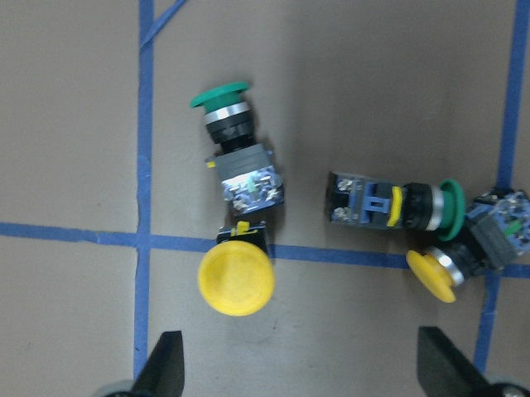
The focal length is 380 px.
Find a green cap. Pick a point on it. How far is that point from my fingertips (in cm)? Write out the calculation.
Where the fingertips would meet: at (297, 337), depth ≈ 16.0 cm
Green cap: at (225, 95), depth ≈ 21.9 cm
Ahead = object depth − fingertip depth = 21.9 − 16.0 = 5.9 cm
Right of the fingertips ≈ -3.6 cm
Down from the fingertips ≈ -11.7 cm
Straight-line distance = √(ahead² + right² + down²) = √(5.9² + (-3.6)² + (-11.7)²) = 13.6 cm
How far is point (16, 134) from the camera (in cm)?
25.6
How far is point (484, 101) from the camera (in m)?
0.249
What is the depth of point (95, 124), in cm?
25.4
